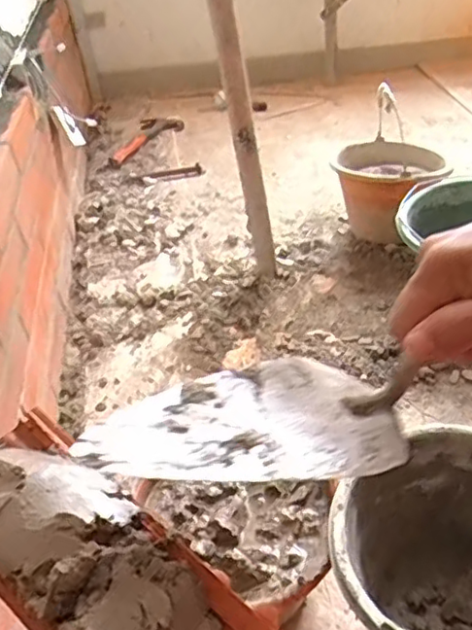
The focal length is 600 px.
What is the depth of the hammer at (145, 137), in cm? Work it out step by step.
Edge pixels: (109, 163), (182, 120)
Physical span parallel to the image plane ≈ 25.2 cm
Apparent span = √((182 − 109)² + (163 − 120)²) = 85 px
Distance = focal length × physical span / apparent span = 600 × 25.2 / 85 = 177.9 cm
